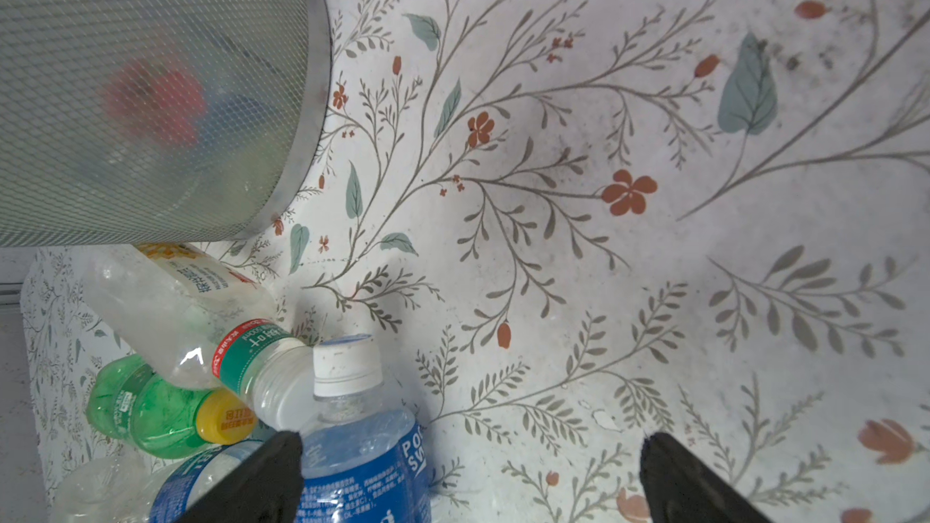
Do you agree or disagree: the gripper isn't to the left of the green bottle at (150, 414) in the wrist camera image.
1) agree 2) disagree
1
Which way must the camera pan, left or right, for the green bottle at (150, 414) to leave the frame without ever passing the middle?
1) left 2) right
2
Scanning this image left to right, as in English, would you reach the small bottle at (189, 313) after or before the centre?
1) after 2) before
2
